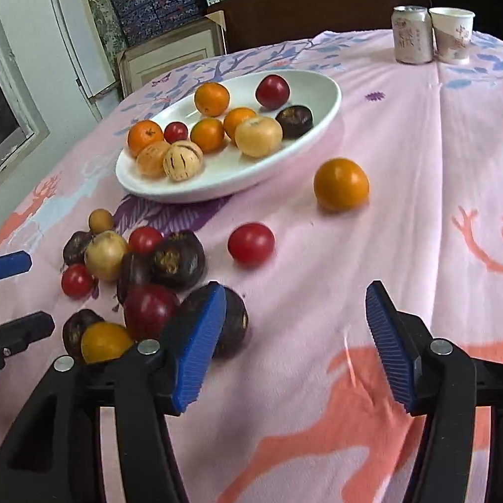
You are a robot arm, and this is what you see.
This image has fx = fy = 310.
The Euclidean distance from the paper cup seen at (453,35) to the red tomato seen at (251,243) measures 16.3 inches.
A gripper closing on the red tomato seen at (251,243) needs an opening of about 1.2 inches.
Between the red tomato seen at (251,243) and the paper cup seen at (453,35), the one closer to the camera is the red tomato.
